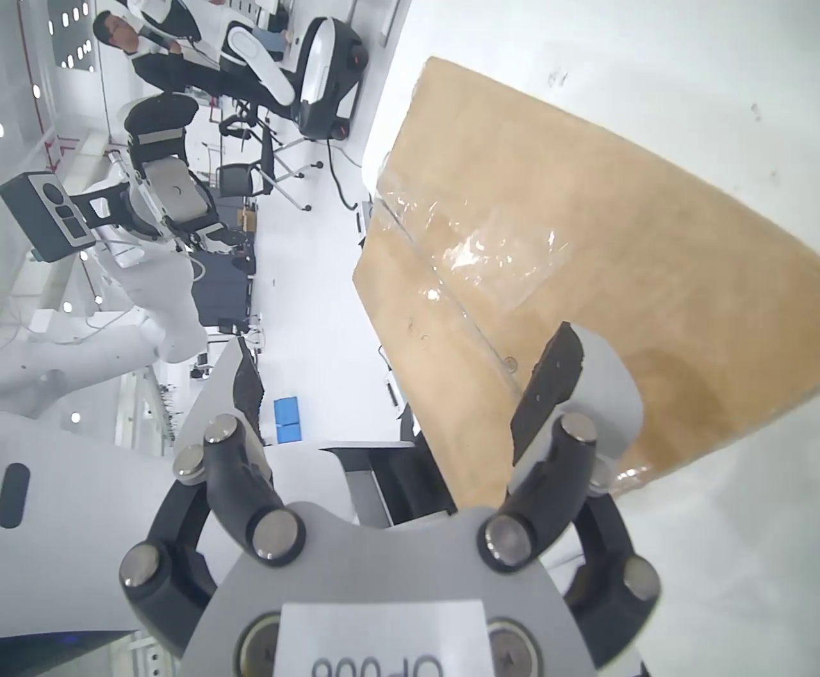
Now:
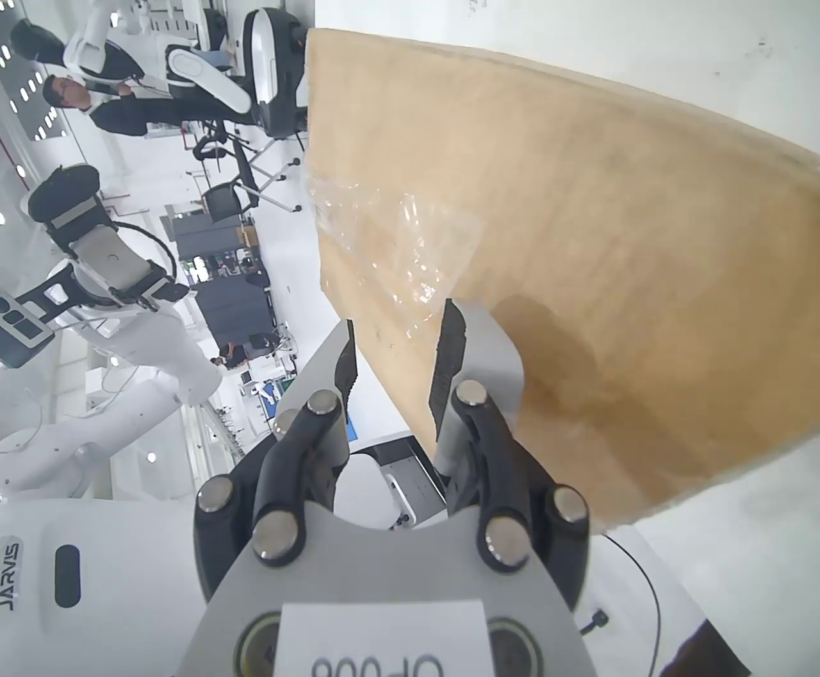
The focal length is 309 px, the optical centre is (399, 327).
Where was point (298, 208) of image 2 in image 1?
[308, 207]
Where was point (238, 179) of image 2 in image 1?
[258, 164]
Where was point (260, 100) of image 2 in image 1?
[303, 99]
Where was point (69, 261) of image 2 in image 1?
[126, 180]
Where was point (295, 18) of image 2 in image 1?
[357, 36]
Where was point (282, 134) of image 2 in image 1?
[314, 136]
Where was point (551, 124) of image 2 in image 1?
[641, 183]
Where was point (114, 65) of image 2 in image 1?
[174, 21]
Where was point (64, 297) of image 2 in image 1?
[106, 213]
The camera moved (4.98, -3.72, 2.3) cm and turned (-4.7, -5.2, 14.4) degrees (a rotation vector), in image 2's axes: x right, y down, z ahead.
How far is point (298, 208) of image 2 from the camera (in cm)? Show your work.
Same point in image 1: (308, 207)
Lens distortion: small
Without the rotation = (308, 207) rotated by (4.7, 5.2, -14.4) degrees = (305, 204)
Disparity in x = 305 - 298 = 7 px, too small to triangulate
Estimated depth ≈ 270.5 cm
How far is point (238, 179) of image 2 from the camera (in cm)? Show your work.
Same point in image 1: (258, 164)
Lens distortion: small
Without the rotation = (258, 164) rotated by (4.7, 5.2, -14.4) degrees = (247, 176)
Disparity in x = 247 - 238 = 9 px, too small to triangulate
Estimated depth ≈ 247.2 cm
